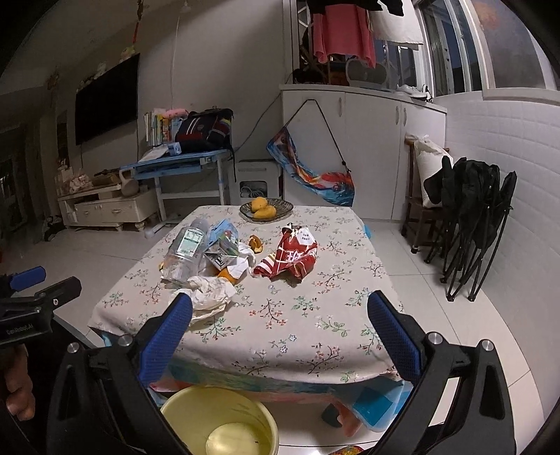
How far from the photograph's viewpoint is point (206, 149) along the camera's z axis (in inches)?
45.72

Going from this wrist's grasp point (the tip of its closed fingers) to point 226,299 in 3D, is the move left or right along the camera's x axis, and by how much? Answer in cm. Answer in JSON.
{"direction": "left", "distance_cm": 7.3}

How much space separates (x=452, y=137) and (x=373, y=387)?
63.62 inches

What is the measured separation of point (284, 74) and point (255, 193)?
95.5cm

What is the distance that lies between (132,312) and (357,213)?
57.32 inches

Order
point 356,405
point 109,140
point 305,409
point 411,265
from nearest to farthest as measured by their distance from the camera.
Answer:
point 356,405 → point 305,409 → point 411,265 → point 109,140

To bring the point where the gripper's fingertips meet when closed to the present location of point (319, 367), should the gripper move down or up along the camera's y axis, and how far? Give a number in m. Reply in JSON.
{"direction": "down", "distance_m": 0.125}

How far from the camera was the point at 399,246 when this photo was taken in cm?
126.9

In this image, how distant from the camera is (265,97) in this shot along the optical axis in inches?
54.28

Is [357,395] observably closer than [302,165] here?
Yes

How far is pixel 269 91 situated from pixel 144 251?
4.820ft

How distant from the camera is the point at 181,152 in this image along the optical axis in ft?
3.814

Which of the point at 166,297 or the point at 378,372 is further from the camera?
the point at 166,297

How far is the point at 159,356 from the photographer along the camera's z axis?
66 mm

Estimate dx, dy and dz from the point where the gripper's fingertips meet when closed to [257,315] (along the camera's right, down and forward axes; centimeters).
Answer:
(-3.1, 7.3, 14.8)

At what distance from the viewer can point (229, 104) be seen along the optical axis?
141.9cm

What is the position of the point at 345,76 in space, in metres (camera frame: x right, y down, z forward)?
(0.526, -1.261, 1.317)

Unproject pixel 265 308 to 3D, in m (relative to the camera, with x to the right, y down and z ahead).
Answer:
(-0.020, 0.103, 0.290)

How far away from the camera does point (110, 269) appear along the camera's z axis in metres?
1.067

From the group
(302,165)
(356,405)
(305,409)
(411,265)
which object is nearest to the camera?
(356,405)

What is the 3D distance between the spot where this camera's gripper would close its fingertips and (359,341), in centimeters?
16.0

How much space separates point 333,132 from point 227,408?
143.8 centimetres

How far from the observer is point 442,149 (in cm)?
104.1

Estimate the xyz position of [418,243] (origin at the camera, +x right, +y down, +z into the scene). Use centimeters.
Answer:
(87.6, 5.1, 116.2)

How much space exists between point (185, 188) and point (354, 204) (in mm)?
1349

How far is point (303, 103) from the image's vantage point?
1.172m

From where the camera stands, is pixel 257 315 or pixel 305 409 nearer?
pixel 257 315
